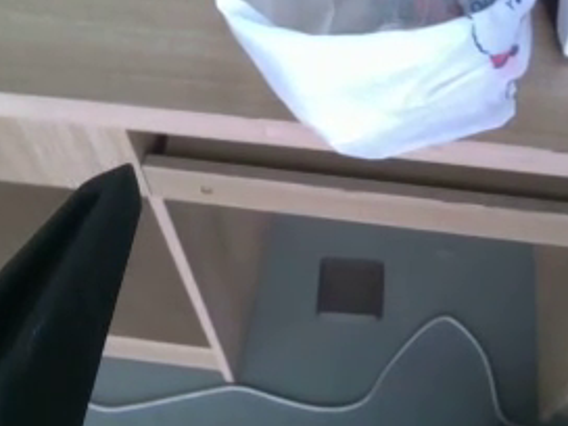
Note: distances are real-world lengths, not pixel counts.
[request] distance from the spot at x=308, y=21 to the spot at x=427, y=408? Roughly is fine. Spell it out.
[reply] Sixty-nine centimetres.
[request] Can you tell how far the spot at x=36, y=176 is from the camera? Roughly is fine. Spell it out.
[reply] Sixty-two centimetres.
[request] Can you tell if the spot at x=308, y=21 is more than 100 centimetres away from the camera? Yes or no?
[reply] No.
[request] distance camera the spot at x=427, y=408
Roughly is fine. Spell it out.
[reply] One hundred two centimetres.
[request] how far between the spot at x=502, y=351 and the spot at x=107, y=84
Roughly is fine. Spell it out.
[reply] Seventy-eight centimetres.
